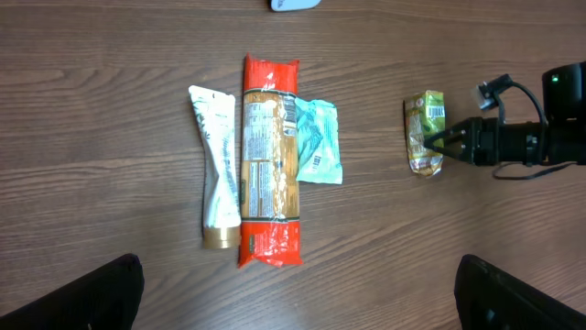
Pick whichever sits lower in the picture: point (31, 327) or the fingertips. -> point (31, 327)
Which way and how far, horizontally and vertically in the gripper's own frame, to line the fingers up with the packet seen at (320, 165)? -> right: 1.5 inches / down: 4.7 inches
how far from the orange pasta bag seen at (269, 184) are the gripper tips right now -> 12.3 inches
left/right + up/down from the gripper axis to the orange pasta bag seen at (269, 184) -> left: 1.3 inches / down: 5.1 inches
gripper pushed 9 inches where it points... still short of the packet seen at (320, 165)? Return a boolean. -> true
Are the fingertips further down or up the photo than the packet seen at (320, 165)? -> down
